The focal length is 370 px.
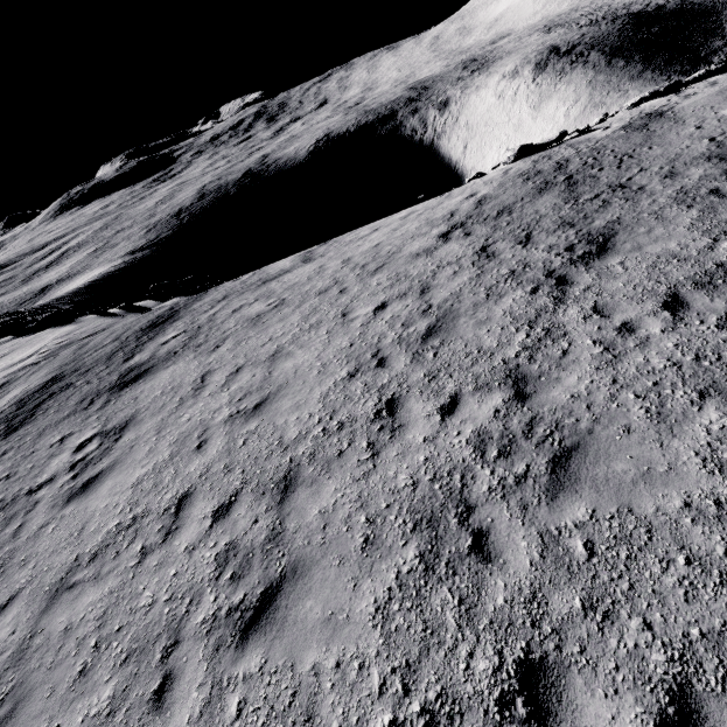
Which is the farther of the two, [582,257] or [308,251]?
[308,251]

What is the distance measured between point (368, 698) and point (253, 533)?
2.69 metres

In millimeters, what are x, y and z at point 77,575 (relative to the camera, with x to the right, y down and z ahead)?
(-4751, 3535, 6159)

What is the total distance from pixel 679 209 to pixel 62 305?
57.9 metres

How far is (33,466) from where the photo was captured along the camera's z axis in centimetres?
945

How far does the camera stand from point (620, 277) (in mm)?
7246

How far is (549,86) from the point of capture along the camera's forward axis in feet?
209

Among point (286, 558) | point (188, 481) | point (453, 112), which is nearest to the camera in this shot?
point (286, 558)

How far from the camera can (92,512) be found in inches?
286

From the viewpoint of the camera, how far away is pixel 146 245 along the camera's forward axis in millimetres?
76474

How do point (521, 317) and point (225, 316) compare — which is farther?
point (225, 316)

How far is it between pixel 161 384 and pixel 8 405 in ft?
25.3

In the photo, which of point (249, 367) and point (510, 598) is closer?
point (510, 598)

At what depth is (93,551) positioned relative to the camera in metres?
6.46

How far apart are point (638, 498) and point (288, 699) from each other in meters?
4.39

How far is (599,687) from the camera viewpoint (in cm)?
319

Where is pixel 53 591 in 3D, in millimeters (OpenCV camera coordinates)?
(-5104, 3746, 6090)

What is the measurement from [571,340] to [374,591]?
505cm

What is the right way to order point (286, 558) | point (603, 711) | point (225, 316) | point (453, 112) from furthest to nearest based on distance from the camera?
point (453, 112) > point (225, 316) > point (286, 558) > point (603, 711)

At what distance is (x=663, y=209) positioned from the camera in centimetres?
854

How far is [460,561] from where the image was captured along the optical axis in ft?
14.2

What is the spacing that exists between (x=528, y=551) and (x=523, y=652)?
3.18ft

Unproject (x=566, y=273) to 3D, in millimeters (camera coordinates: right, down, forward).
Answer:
(4296, -1894, 7927)
